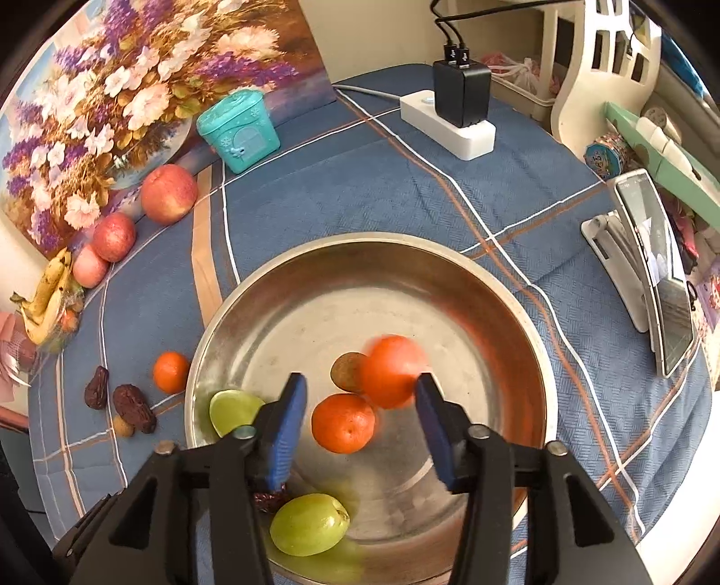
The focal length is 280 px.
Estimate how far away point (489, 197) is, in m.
0.202
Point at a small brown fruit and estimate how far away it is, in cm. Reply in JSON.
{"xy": [346, 368], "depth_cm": 15.7}
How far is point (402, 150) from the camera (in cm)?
24.4
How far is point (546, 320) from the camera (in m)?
0.159
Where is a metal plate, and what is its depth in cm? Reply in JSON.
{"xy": [316, 303], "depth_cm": 19.7}
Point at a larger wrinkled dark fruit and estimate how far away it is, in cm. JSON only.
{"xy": [138, 411], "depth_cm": 17.9}
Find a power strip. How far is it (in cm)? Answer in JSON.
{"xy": [468, 143], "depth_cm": 21.1}
